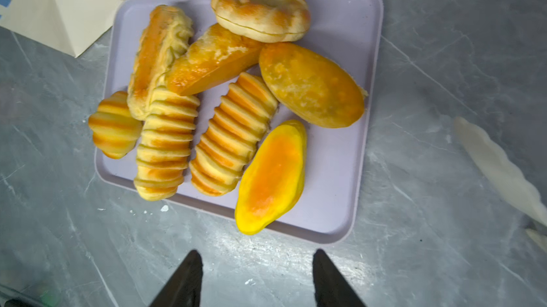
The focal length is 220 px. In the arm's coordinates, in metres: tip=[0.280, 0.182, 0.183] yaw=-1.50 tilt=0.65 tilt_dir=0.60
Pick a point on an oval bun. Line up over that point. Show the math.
Oval bun: pixel (309, 86)
Spot straight below the gripper: (304, 194)
Offset right in the picture ≈ 0.013 m
Offset up in the picture ≈ 0.103 m
Picture right, in the arm's axes = (cos(yaw), sin(yaw)) = (cos(-1.50), sin(-1.50)) = (0.071, -0.997)
Picture up, in the arm's axes = (-sin(yaw), cos(yaw)) = (0.997, 0.071)
Move = offset right * picture right + offset up * picture up = 0.013 * (0.071, -0.997) + 0.103 * (0.997, 0.071) = (0.104, -0.006) m
Target = tip + move = (0.280, 0.182) + (0.104, -0.006) = (0.384, 0.176) m
Distance to move = sqrt(0.104^2 + (-0.006)^2) = 0.104 m
Lined up before the move (within 0.02 m)? 0.104 >= 0.02, so no
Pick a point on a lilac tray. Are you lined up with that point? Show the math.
Lilac tray: pixel (343, 48)
Spot straight below the gripper: (304, 194)
Offset right in the picture ≈ 0.046 m
Offset up in the picture ≈ 0.155 m
Picture right, in the arm's axes = (cos(yaw), sin(yaw)) = (cos(-1.50), sin(-1.50)) = (0.071, -0.997)
Picture up, in the arm's axes = (-sin(yaw), cos(yaw)) = (0.997, 0.071)
Move = offset right * picture right + offset up * picture up = 0.046 * (0.071, -0.997) + 0.155 * (0.997, 0.071) = (0.158, -0.035) m
Target = tip + move = (0.280, 0.182) + (0.158, -0.035) = (0.438, 0.147) m
Distance to move = sqrt(0.158^2 + (-0.035)^2) = 0.162 m
Lined up (within 0.02 m)? 0.162 >= 0.02, so no
